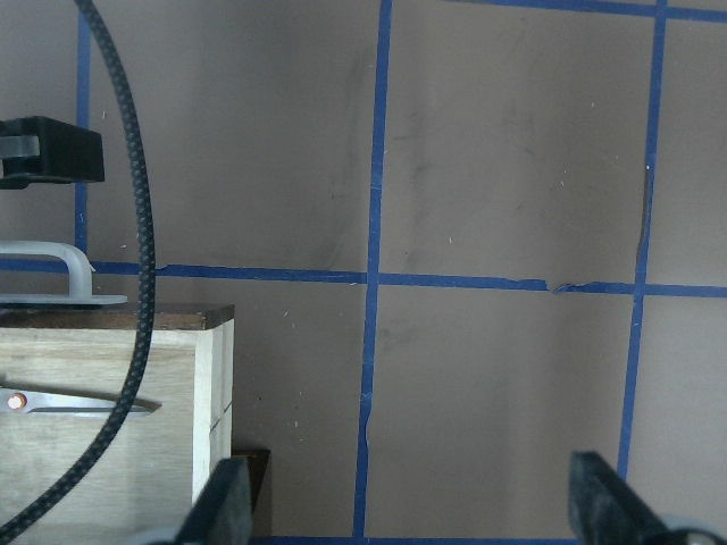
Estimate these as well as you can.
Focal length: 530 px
The spot at (x=155, y=501) is at a depth of 0.331 m.
The camera is separated from the spot at (x=545, y=442) by 0.477 m.
In the real scene, the spot at (x=166, y=352) and the spot at (x=155, y=501) are separated by 0.094 m, point to point.
The vector from the spot at (x=134, y=234) to the spot at (x=17, y=421) has a length of 0.172 m.
